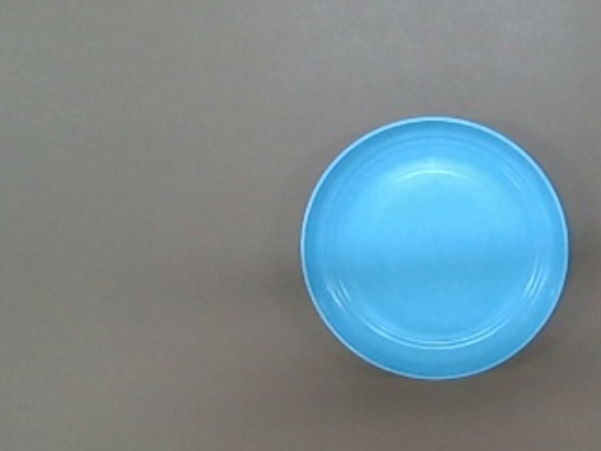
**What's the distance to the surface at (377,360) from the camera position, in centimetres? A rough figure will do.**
Its depth is about 54cm.

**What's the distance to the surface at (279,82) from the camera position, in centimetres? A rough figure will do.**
Its depth is about 55cm.

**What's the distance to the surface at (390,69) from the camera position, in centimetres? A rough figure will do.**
Its depth is about 53cm.

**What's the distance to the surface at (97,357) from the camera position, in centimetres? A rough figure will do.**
Its depth is about 61cm.

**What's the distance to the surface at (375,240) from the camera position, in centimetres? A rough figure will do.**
Its depth is about 55cm.

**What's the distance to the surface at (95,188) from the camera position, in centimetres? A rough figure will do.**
Its depth is about 59cm.

